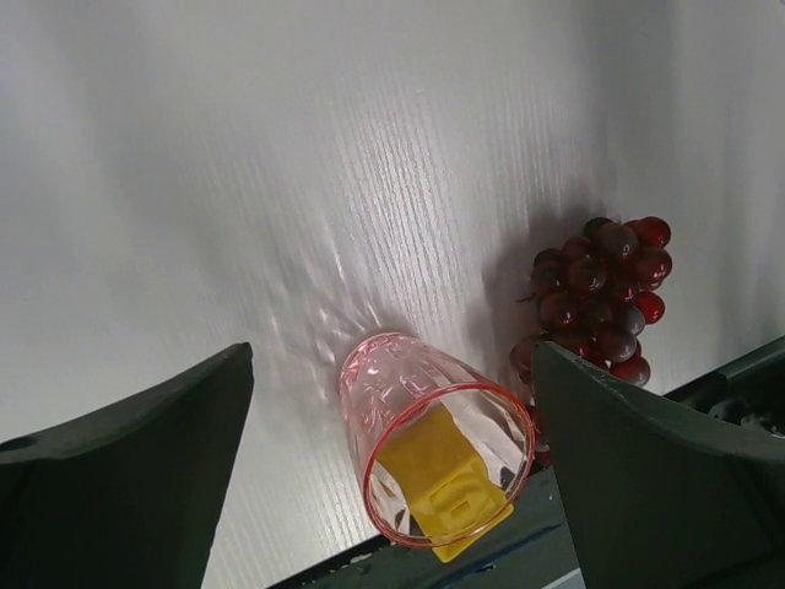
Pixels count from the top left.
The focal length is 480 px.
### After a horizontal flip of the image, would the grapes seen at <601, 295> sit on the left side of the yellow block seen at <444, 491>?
yes

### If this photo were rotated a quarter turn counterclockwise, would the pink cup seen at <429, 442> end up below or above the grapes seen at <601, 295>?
below

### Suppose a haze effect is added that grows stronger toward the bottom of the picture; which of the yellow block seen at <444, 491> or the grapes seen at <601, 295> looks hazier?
the yellow block

